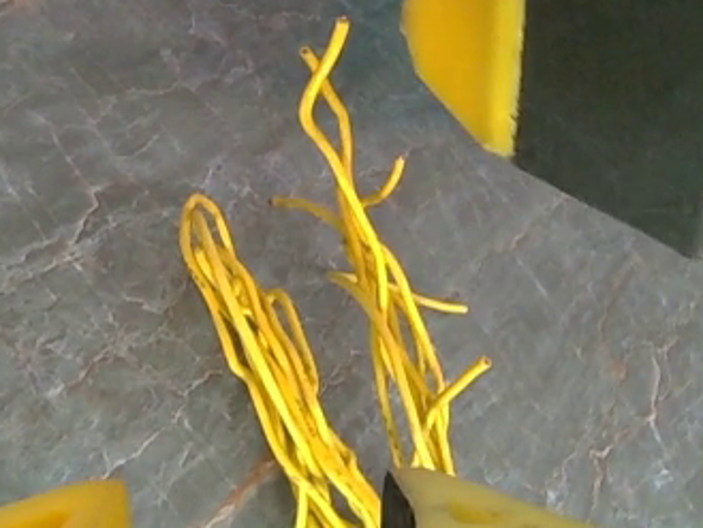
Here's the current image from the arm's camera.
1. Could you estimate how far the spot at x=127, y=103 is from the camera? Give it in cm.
Roughly 26.3 cm
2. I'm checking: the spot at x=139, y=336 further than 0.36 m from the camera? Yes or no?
No
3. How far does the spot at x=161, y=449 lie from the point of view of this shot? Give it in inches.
Roughly 9.1 in
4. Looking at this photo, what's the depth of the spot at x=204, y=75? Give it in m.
Roughly 0.288 m
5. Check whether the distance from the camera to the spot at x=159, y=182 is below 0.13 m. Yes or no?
No
